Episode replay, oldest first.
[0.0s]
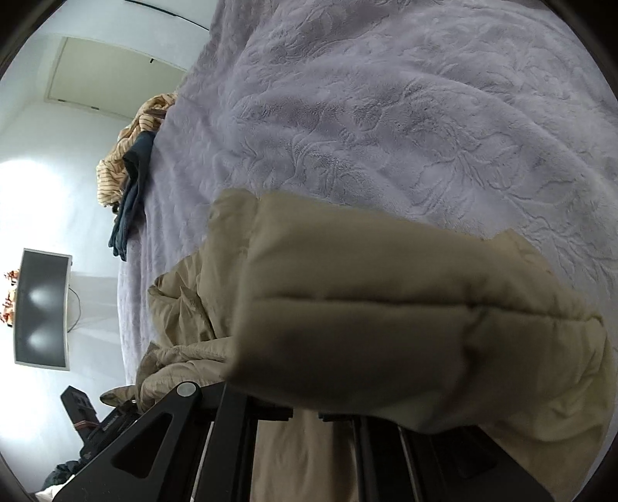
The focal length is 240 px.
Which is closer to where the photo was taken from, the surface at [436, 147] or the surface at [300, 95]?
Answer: The surface at [436, 147].
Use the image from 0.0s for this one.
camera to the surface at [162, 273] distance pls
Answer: 42.4 cm.
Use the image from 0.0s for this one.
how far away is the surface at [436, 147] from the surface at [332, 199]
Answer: 9.8 cm.
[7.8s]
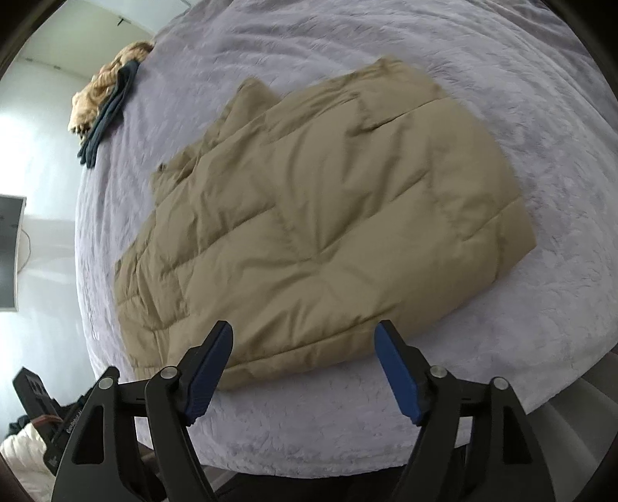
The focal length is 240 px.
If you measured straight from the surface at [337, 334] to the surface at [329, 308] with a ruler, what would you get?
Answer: 2.0 cm.
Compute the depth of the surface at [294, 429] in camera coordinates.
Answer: 23.6 cm.
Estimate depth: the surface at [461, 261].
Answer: 13.7 cm.
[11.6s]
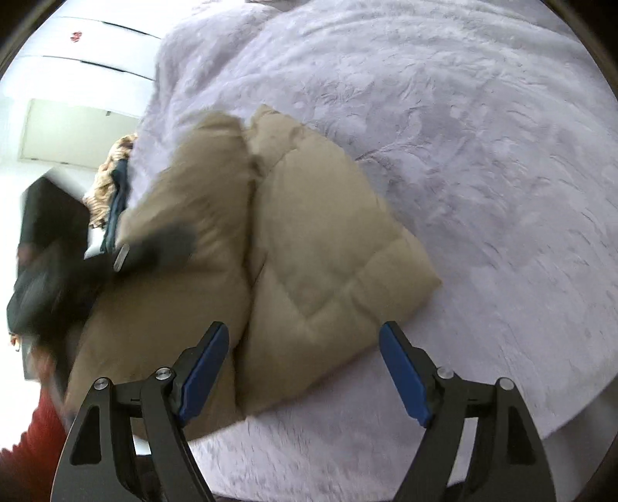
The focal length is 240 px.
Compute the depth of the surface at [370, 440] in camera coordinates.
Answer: 16.2 cm.
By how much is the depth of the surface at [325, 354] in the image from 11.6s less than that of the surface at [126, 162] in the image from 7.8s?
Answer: 33.1 cm.
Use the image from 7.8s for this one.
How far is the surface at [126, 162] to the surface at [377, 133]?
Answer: 66.3 cm.
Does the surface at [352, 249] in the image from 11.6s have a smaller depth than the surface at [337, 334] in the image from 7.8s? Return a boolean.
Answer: True
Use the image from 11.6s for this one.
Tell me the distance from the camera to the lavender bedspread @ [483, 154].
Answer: 14.8 cm.
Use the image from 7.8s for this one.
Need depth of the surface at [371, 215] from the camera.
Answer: 16.4 cm.
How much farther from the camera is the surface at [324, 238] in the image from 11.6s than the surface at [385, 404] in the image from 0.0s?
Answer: 9.4 cm.
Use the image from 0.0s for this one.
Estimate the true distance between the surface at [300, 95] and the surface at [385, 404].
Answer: 28.2 cm.
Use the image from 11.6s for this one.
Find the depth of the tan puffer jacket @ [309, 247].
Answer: 15.8 cm.
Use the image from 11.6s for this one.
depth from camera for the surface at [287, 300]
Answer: 16.6 cm.
